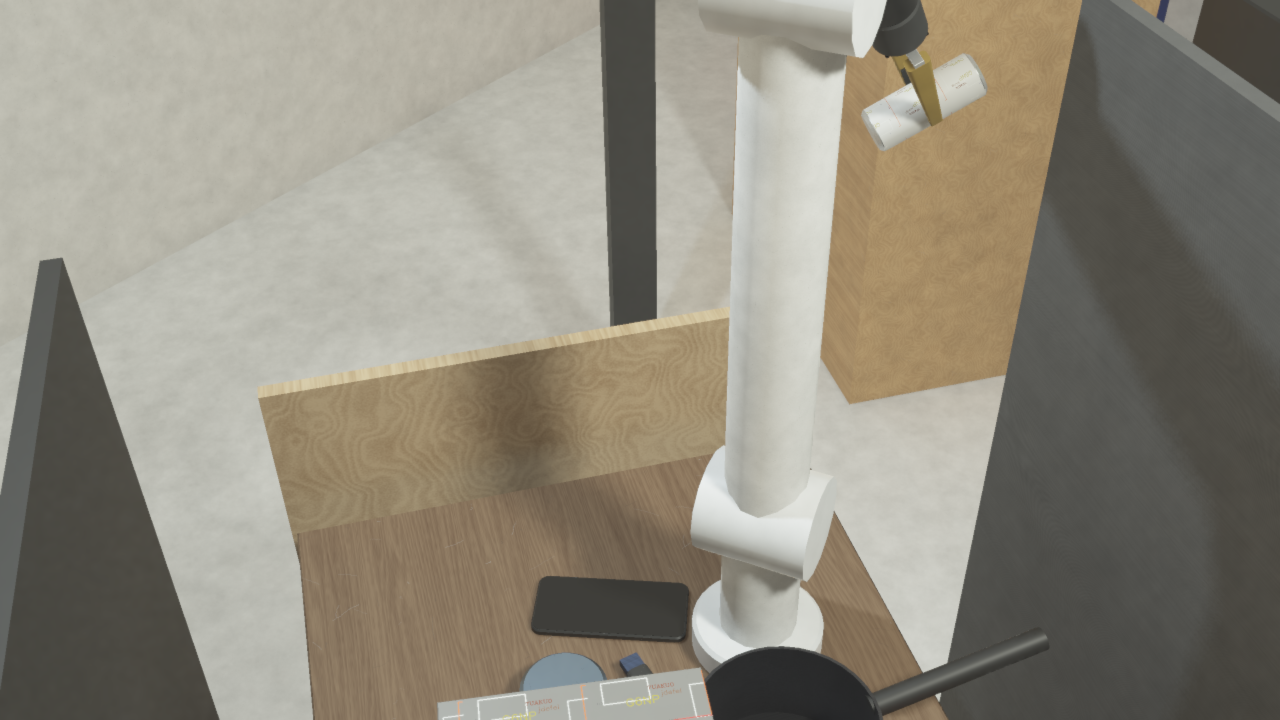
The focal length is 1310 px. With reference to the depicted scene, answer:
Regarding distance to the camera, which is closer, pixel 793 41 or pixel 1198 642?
pixel 793 41

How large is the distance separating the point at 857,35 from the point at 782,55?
0.05 metres

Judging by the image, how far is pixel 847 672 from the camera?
1191mm

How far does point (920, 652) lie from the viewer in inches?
94.86

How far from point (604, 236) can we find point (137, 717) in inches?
97.12

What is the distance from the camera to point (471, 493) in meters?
1.56

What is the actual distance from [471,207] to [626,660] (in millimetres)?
2513

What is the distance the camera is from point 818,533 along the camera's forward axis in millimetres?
1206

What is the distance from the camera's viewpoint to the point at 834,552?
1.44m

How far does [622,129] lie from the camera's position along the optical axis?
2.48 m

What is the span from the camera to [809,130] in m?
0.94

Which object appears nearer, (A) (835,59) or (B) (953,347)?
(A) (835,59)

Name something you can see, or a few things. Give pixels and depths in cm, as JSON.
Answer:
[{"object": "can", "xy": [909, 111], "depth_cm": 145.4}]

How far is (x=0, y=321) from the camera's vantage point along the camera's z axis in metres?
3.16

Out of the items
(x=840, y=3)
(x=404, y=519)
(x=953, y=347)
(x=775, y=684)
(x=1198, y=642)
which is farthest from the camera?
(x=953, y=347)

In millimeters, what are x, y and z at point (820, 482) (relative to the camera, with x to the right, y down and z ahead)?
(163, 111, 1187)

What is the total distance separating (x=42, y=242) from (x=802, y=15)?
109.39 inches

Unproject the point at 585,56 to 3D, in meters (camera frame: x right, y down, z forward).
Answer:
(-0.184, -1.024, 4.422)
